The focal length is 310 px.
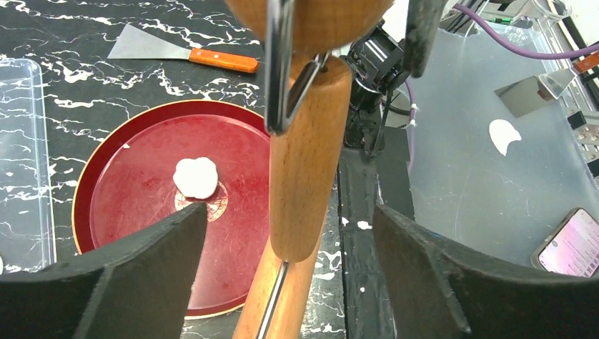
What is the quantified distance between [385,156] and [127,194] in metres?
0.394

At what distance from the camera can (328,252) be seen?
1.413 feet

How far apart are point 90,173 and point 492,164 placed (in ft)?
2.099

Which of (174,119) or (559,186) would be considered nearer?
(174,119)

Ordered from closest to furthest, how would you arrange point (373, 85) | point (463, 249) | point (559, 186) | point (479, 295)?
point (479, 295) < point (463, 249) < point (373, 85) < point (559, 186)

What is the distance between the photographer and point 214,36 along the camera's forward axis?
558 millimetres

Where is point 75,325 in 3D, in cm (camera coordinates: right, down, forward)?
(-4.5, 3.1, 6.0)

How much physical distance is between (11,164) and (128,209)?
0.167 meters

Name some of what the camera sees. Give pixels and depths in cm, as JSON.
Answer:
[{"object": "rolling pin", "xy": [304, 177], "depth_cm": 9.7}, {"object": "phone", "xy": [578, 240], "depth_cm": 51.1}]

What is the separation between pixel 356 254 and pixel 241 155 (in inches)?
8.72

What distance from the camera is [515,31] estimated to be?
2.438 feet

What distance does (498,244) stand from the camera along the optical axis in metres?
0.490

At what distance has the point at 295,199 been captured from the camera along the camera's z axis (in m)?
0.103

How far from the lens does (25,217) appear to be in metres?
0.372

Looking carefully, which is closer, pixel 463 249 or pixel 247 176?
pixel 463 249

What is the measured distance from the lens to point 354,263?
17.08 inches

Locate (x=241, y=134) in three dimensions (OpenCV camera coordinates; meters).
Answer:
(-0.090, -0.055, 0.480)

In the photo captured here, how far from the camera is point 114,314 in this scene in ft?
0.236
